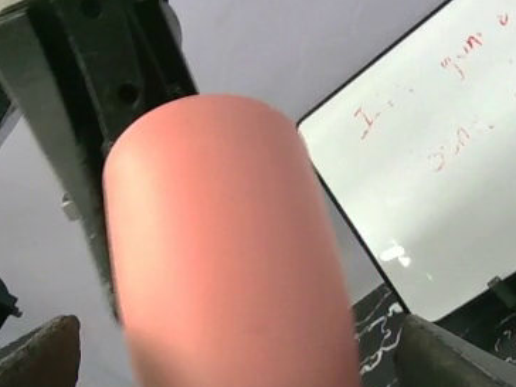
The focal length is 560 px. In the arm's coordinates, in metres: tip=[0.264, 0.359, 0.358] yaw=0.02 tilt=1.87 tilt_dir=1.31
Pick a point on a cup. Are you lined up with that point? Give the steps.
Cup: pixel (227, 282)
Going straight down, the gripper lands at: (232, 326)
Offset right in the image: about 0.009 m
Offset up in the image: about -0.003 m
Image right, in the arm's axes = (cos(yaw), sin(yaw)) = (cos(0.02), sin(0.02)) = (1.000, 0.020)
Image up, in the arm's axes = (-sin(yaw), cos(yaw)) = (-0.020, 1.000)
Move = offset right * image right + offset up * image up = 0.009 * (1.000, 0.020) + (-0.003) * (-0.020, 1.000) = (0.009, -0.003) m
Target = tip + move = (0.264, 0.359) + (0.009, -0.003) = (0.273, 0.356) m
Distance to move = sqrt(0.009^2 + (-0.003)^2) = 0.009 m
Lined up (within 0.02 m)? 0.009 < 0.02, so yes
